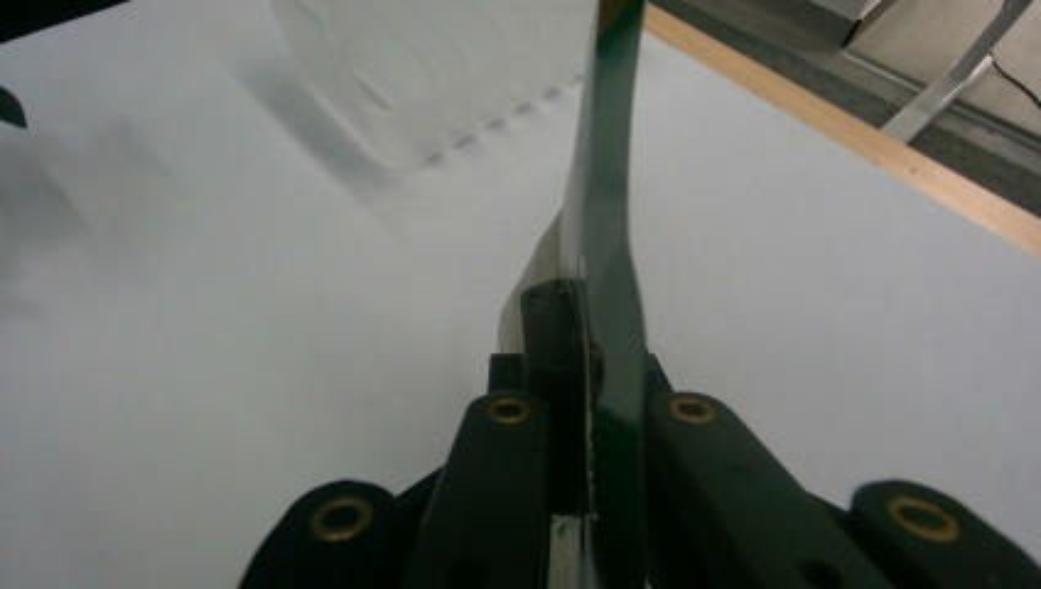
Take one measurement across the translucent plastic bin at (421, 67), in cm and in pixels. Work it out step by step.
Physical span ≈ 16.6 cm
Edges: (310, 82), (565, 82)
Span in pixels = 565 − 310 = 255 px
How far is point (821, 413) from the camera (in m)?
0.25
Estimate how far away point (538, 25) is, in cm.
31.1
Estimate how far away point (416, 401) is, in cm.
25.3
